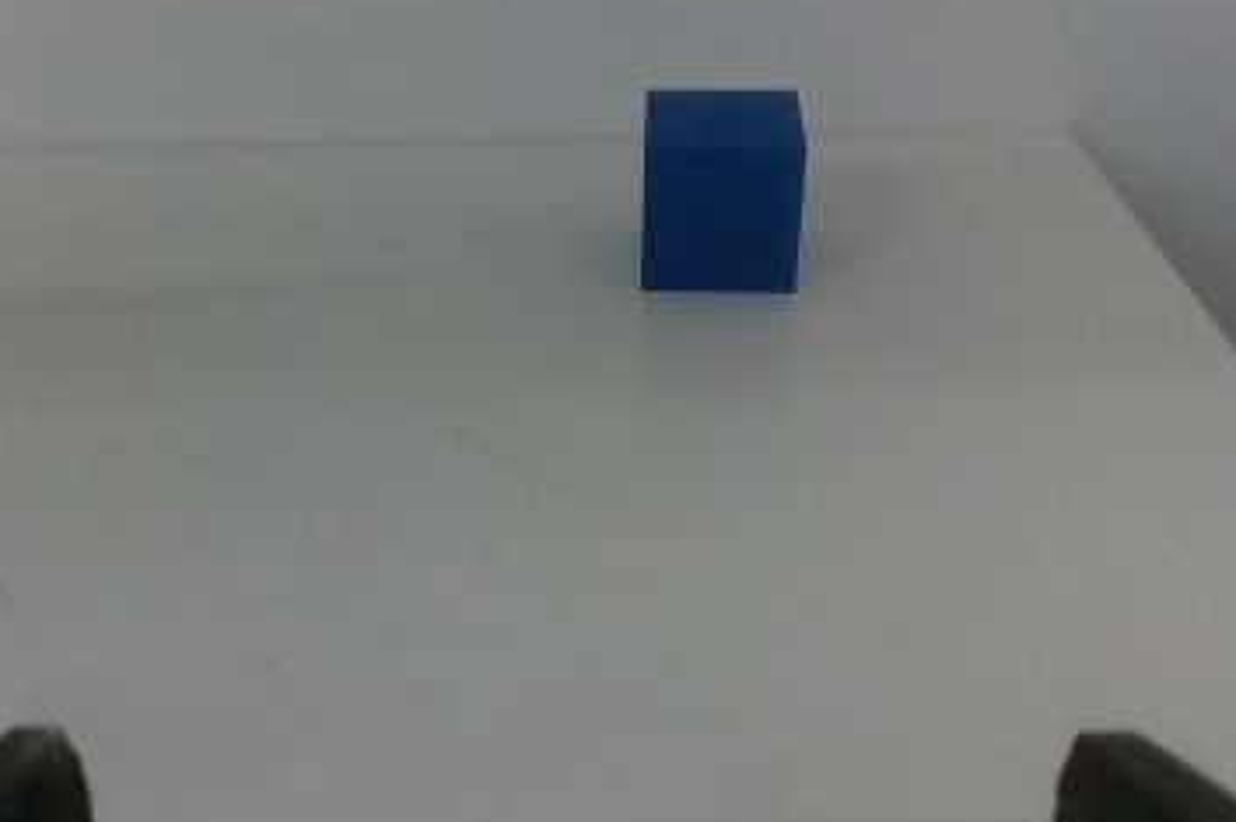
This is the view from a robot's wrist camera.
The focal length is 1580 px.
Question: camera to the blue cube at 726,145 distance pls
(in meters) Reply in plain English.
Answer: The camera is separated from the blue cube at 726,145 by 0.488 meters.

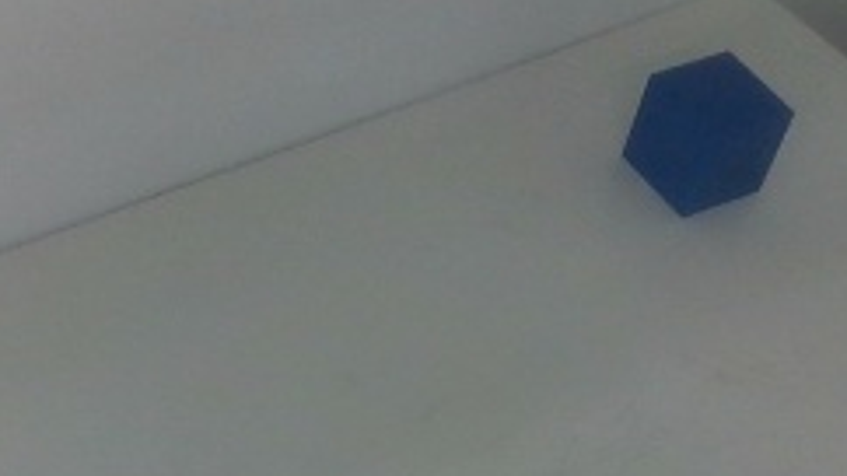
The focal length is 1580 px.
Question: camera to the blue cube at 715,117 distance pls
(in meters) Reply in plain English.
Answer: The camera is separated from the blue cube at 715,117 by 0.772 meters.

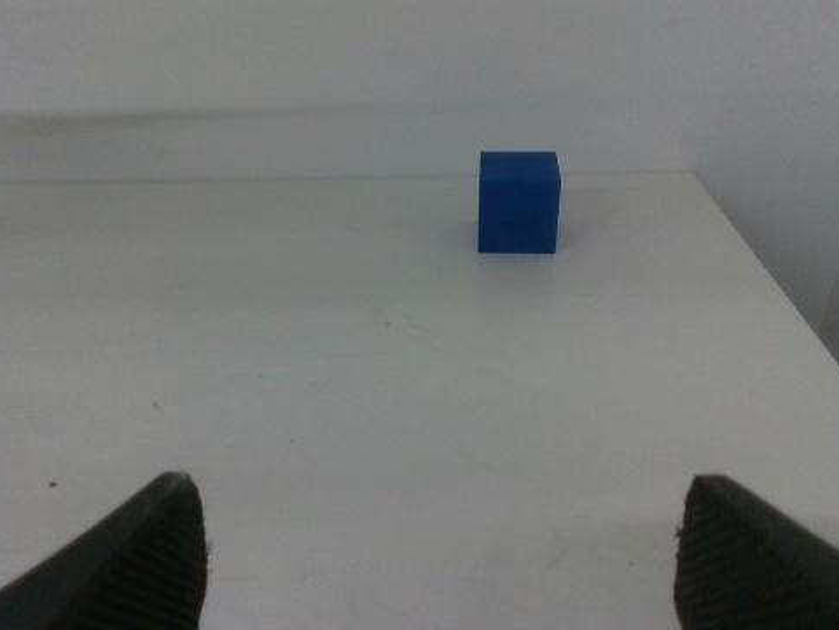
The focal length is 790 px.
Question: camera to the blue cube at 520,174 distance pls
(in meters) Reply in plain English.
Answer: The camera is separated from the blue cube at 520,174 by 0.498 meters.

